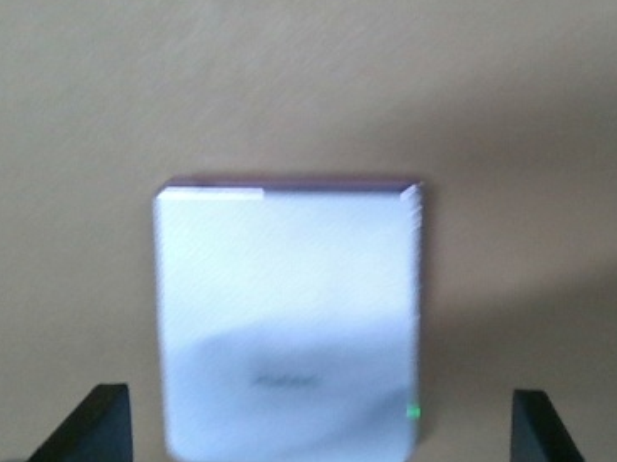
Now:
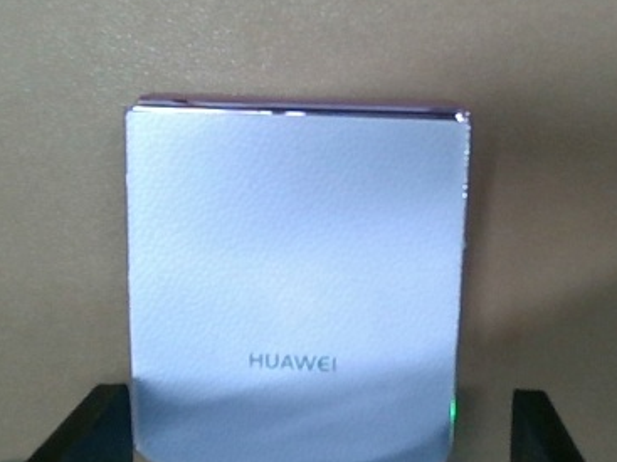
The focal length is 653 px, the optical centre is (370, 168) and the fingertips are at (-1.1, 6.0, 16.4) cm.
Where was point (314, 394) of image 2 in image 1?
[304, 406]
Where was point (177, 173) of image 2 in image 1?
[195, 241]
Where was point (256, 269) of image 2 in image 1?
[256, 312]
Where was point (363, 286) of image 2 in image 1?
[338, 323]
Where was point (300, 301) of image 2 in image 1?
[290, 335]
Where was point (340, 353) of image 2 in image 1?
[323, 374]
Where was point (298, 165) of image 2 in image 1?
[285, 233]
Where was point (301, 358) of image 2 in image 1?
[293, 379]
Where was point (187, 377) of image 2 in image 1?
[207, 393]
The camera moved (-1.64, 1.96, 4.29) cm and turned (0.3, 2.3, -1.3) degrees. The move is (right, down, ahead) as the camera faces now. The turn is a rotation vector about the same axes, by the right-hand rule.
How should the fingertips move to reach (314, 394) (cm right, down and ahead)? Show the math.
In image 1: (304, 406)
Lens distortion: small
Without the rotation = (304, 406) rotated by (-0.3, -2.3, 1.3) degrees = (272, 409)
Disparity in x = 272 - 314 = -42 px
Pixels from centre = 272 - 370 = -98 px
Depth = (focal length * move right - pixels from centre * move ahead) / disparity = (653 * (-1.64) - (-98) * 4.29) / (-42) = (-1070.92 - (-420.42)) / (-42) = -650.5 / (-42) = 15.5 cm
Right of the camera = (x - centre x) * depth / focal length = (314 - 370) * 15.5 / 653 = -1.3 cm
Down from the camera = (y - centre y) * depth / focal length = (394 - 168) * 15.5 / 653 = 5.4 cm
Offset = (right, down, depth) - fingertips = (-1.3, 5.4, 15.5) - (-1.1, 6.0, 16.4) = (-0.2, -0.6, -0.9) cm
Between the fingers? yes
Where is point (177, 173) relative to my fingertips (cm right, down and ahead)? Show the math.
In image 1: (195, 241)
Lens distortion: small
Without the rotation = (195, 241) rotated by (-0.3, -2.3, 1.3) degrees = (165, 241)
Disparity in y = 241 - 173 = 68 px
Pixels from centre = 241 - 168 = 73 px
Depth = (focal length * move down - pixels from centre * move ahead) / disparity = (653 * 1.96 - 73 * 4.29) / 68 = (1279.88 - 313.17) / 68 = 966.71 / 68 = 14.2 cm
Right of the camera = (x - centre x) * depth / focal length = (177 - 370) * 14.2 / 653 = -4.2 cm
Down from the camera = (y - centre y) * depth / focal length = (173 - 168) * 14.2 / 653 = 0.1 cm
Offset = (right, down, depth) - fingertips = (-4.2, 0.1, 14.2) - (-1.1, 6.0, 16.4) = (-3.1, -5.9, -2.2) cm
Between the fingers? no
